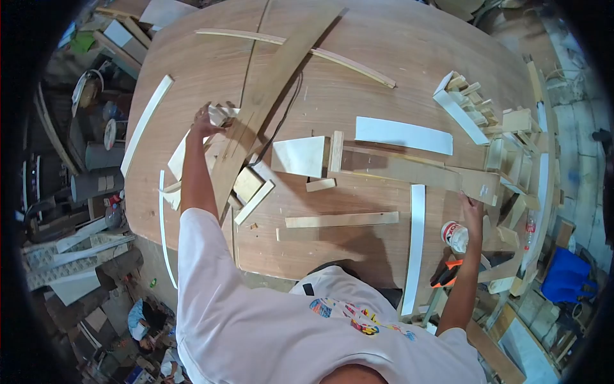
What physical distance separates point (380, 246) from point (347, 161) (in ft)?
1.038

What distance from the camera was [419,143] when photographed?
0.557 meters

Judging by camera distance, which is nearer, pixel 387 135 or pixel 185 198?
pixel 185 198

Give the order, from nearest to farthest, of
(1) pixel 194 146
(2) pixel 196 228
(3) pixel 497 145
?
1. (2) pixel 196 228
2. (1) pixel 194 146
3. (3) pixel 497 145

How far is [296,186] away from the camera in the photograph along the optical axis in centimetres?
61.0

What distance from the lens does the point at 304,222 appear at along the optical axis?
0.619 metres

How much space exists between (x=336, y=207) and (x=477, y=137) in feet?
1.867

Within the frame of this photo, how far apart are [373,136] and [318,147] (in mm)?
253

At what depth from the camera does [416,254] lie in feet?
1.943

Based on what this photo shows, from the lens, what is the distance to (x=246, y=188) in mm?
610

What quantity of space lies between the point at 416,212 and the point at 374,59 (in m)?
0.530

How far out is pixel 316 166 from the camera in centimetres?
40.9

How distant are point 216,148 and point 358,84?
0.515 m

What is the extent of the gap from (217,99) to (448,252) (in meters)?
1.035

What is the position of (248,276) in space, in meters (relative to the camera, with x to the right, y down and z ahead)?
(-0.619, 0.702, 1.597)

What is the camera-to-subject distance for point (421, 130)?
1.786ft

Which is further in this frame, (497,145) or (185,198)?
(497,145)

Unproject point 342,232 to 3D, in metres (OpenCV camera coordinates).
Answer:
(0.078, 0.108, 0.618)

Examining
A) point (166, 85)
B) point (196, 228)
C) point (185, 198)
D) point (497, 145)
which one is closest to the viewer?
point (196, 228)

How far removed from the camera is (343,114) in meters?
0.561

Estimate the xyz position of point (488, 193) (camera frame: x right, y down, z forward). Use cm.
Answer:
(39.9, -1.2, 33.2)

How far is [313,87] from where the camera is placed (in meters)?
0.553
